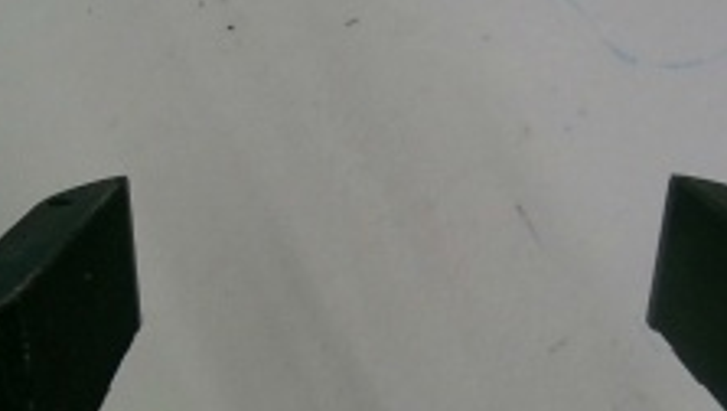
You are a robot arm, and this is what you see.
(1) Need depth of the point at <288, 210> from the camera.
Solution: About 22.5 centimeters.
(2) Depth of the point at <53, 298> from the viewer?
Solution: About 7.4 centimeters.
(3) I'd like to know the distance between the point at <53, 298> and the point at <249, 389>.
Solution: About 14.3 centimeters.
(4) Which is the far one, the point at <291, 154> or the point at <17, 334>?
Solution: The point at <291, 154>.
(5) What's the as-the-crow-flies distance from the point at <291, 154> to the point at <288, 210>?
Solution: About 1.8 centimeters.
(6) Given the point at <549, 63> and the point at <249, 389>, return the one closer to the camera.
Solution: The point at <249, 389>.
(7) From this vantage point, how far off is the point at <190, 190>?
Solution: About 22.1 centimeters.
(8) How much distance lies between the point at <17, 334> and the point at <549, 63>, point to point?
Solution: About 21.8 centimeters.
